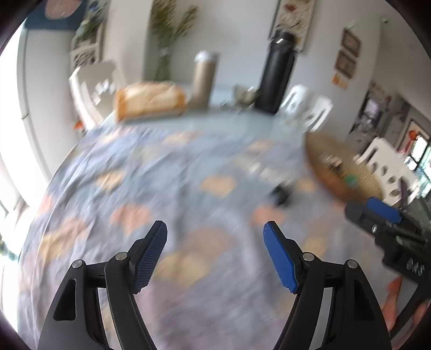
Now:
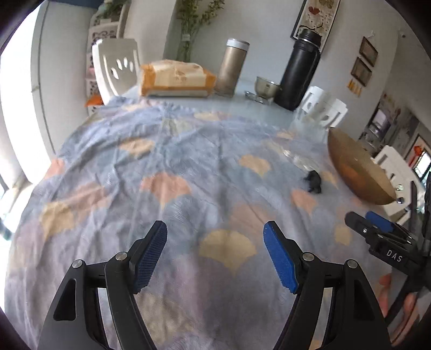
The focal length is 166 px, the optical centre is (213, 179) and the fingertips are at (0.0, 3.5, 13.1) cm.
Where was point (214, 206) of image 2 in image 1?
[170, 234]
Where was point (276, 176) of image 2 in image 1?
[239, 195]
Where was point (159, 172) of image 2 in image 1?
[126, 204]
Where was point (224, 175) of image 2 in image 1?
[184, 201]
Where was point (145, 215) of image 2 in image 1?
[113, 245]
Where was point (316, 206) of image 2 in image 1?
[285, 221]
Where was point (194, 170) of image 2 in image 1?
[157, 199]
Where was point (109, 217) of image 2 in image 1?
[87, 246]
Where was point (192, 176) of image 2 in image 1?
[154, 205]
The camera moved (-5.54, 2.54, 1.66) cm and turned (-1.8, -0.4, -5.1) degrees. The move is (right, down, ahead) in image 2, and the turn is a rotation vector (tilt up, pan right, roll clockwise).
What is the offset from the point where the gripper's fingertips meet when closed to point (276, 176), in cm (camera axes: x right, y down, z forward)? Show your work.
Match in image 1: (239, 195)
Lens distortion: too large to triangulate
Depth by eye ≈ 23.8 cm
Right of the camera ≈ 9.6 cm
Down from the camera ≈ -0.6 cm
Offset = (right, down, depth) - fingertips = (9.6, -0.6, 23.8) - (0.0, 3.5, 13.1) = (9.6, -4.1, 10.7) cm
Is that point where the fingertips would close? no
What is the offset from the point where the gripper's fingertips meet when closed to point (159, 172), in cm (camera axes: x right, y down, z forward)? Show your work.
Match in image 1: (126, 204)
Lens distortion: too large to triangulate
Depth by eye ≈ 18.3 cm
Right of the camera ≈ -6.2 cm
Down from the camera ≈ -0.8 cm
Offset = (right, down, depth) - fingertips = (-6.2, -0.8, 18.3) - (0.0, 3.5, 13.1) = (-6.2, -4.3, 5.2) cm
Is that point where the fingertips would close? no
